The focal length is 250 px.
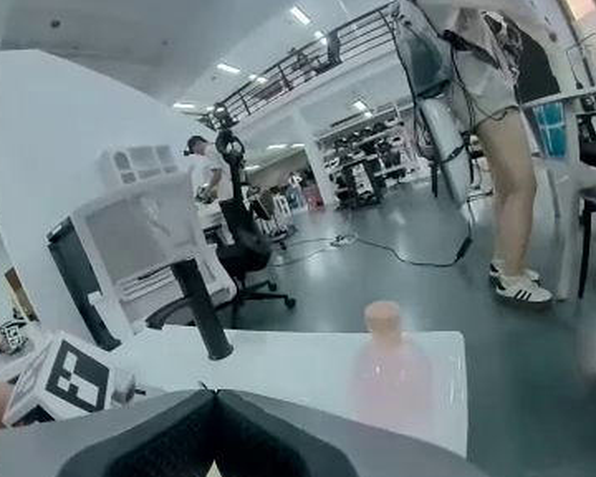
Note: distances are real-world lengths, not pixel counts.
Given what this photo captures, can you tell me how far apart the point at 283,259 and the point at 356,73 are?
462.9 centimetres

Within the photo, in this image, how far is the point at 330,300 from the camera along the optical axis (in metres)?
1.528

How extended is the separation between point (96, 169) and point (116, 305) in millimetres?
2308

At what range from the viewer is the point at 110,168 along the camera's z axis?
7.310 feet

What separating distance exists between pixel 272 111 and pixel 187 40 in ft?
9.627

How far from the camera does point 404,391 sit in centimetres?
20.6

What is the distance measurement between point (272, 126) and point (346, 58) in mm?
2328

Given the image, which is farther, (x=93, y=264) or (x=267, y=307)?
(x=267, y=307)

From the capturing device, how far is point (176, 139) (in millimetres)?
3389

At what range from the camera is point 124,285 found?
0.722m

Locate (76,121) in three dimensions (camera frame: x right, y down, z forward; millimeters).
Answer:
(-2347, -1445, 2000)

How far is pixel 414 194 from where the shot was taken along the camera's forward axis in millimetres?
3841

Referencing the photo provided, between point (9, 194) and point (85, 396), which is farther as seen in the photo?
point (9, 194)

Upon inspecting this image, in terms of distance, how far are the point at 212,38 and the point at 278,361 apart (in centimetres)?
776.0

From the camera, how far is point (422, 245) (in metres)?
1.903

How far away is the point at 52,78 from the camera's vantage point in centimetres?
178.2

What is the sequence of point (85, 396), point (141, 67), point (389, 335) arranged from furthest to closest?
point (141, 67)
point (389, 335)
point (85, 396)

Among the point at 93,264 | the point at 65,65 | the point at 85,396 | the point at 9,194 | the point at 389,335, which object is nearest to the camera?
the point at 85,396

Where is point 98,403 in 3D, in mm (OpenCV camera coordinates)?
(-140, 123, 121)

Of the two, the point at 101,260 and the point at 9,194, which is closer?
the point at 101,260

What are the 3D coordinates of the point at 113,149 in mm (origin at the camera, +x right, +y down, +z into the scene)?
(-1988, -1084, 2261)

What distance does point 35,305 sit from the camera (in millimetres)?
915

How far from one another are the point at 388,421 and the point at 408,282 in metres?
1.362
